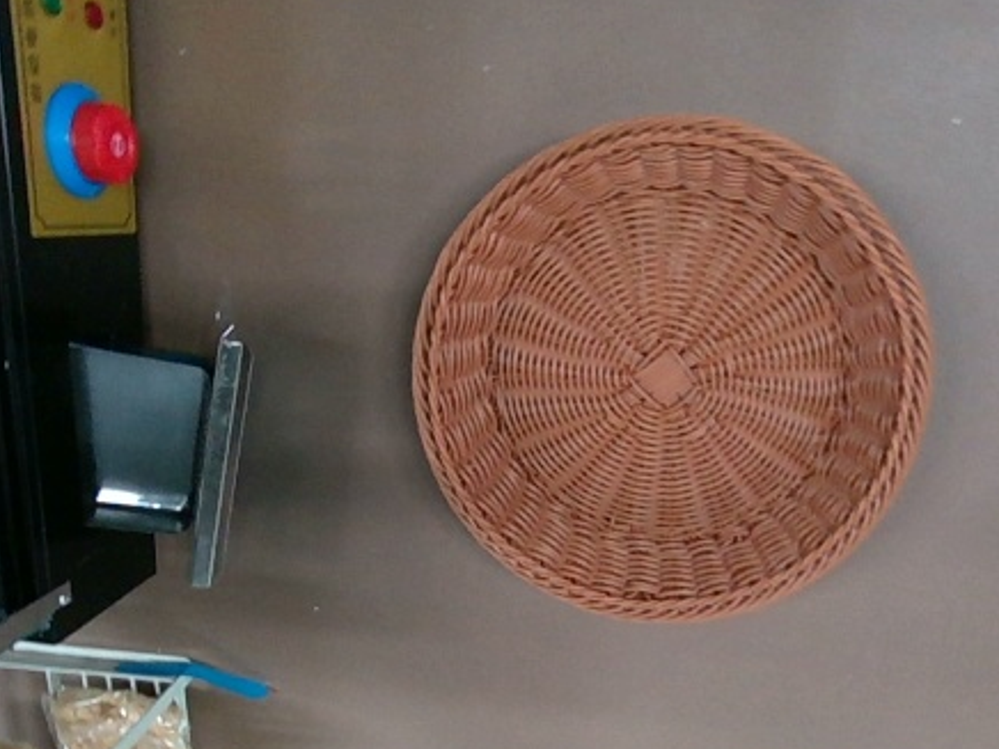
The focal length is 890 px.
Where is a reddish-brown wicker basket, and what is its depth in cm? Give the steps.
Position in the image: (674, 369)
Edge pixels: (415, 368), (929, 368)
Apparent size = 929 − 415 = 514 px
Actual size ≈ 28.7 cm
Distance = focal length × actual size ÷ apparent size = 890 × 28.7 ÷ 514 = 49.7 cm
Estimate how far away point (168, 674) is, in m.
0.652
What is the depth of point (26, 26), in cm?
43.0
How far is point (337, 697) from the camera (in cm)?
66.9
